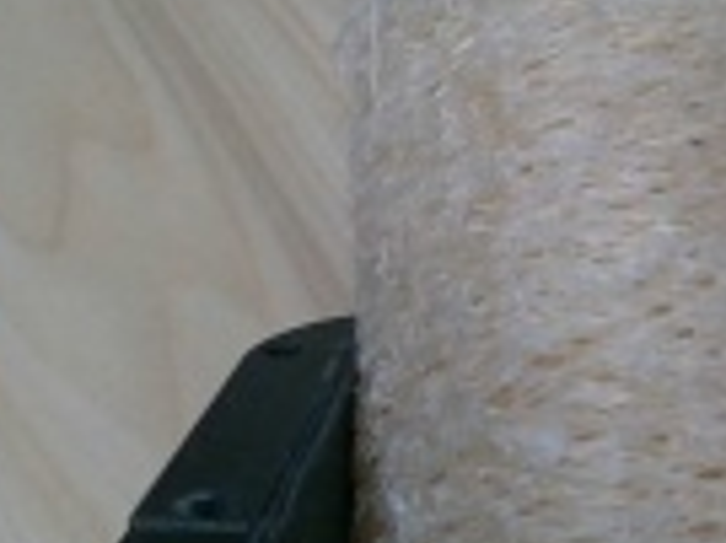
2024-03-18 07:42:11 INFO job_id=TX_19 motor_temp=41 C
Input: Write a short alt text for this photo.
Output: A dark gripper part beside a rough tan object over a light wood-grain surface.
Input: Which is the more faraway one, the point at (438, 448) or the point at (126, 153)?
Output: The point at (126, 153)
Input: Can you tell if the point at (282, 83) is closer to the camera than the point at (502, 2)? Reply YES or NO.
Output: NO
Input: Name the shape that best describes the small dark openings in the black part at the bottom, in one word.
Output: Round
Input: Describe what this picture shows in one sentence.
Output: A blurry close-up shows a rough, fibrous tan and whitish object filling the right side, with a black gripper-like part beside it and a pale wood-grain surface behind.
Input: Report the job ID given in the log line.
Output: The job ID is TX_19.
